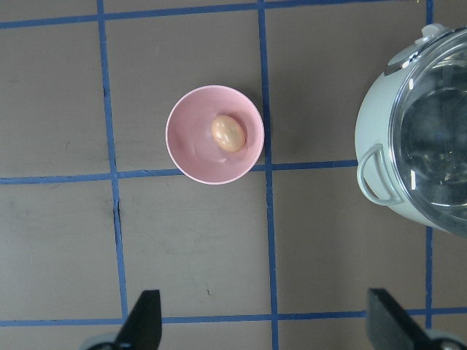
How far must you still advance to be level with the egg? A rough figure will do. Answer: 0.33 metres
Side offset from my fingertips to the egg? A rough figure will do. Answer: 0.02 metres to the left
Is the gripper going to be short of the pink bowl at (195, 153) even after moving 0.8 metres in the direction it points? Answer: nope
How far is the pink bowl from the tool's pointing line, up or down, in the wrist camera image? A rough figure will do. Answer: 0.05 metres up
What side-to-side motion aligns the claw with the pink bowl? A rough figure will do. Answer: 0.07 metres to the left
